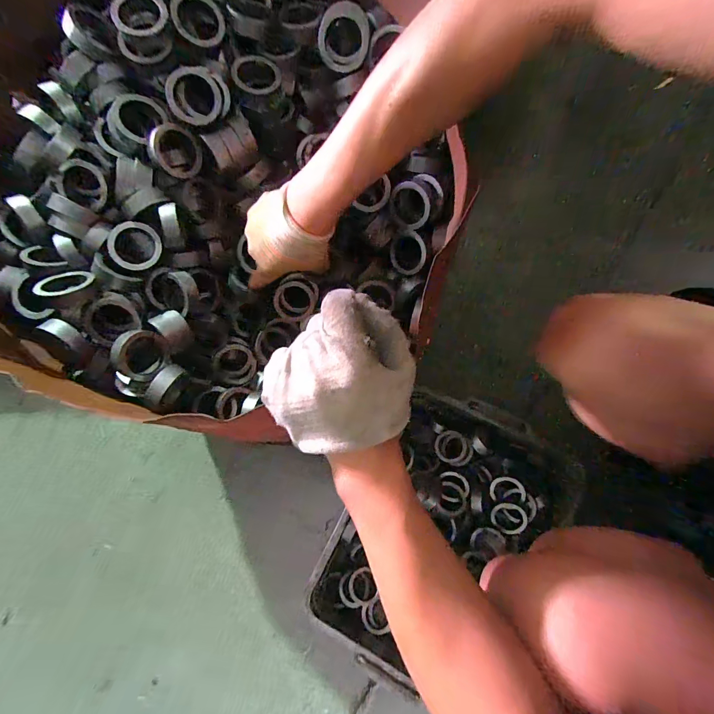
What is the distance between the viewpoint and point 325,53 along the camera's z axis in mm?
402

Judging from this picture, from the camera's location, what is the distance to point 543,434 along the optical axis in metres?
0.579

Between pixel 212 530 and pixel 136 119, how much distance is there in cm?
66.5

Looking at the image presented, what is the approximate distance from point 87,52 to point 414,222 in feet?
1.252

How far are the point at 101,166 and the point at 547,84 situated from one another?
430 millimetres

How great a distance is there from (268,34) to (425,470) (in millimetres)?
613

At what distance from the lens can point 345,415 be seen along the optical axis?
0.222 m

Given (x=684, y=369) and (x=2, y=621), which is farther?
(x=2, y=621)

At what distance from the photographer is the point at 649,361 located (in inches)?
13.03

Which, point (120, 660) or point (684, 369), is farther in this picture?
point (120, 660)

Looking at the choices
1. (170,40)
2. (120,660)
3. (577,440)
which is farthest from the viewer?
(120,660)

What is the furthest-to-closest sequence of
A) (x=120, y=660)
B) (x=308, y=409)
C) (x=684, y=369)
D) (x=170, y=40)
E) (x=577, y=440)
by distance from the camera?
(x=120, y=660) > (x=577, y=440) > (x=170, y=40) > (x=684, y=369) > (x=308, y=409)

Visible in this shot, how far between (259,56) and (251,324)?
0.990 feet

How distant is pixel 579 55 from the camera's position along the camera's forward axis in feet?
0.724

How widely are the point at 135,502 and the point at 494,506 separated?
68.9 centimetres

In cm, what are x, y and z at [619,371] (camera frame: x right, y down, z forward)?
(24.7, 1.4, 34.4)

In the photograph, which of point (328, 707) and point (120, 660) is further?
point (120, 660)

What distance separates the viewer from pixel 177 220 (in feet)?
1.318

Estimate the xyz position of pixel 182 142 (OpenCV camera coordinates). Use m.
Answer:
(-0.190, -0.233, 0.397)

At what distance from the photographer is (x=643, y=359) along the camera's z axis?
33.3 cm

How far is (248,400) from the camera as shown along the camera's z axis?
45.6 cm

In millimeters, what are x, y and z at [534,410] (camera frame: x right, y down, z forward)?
(282, 84, 577)

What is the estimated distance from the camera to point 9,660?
2.243 ft
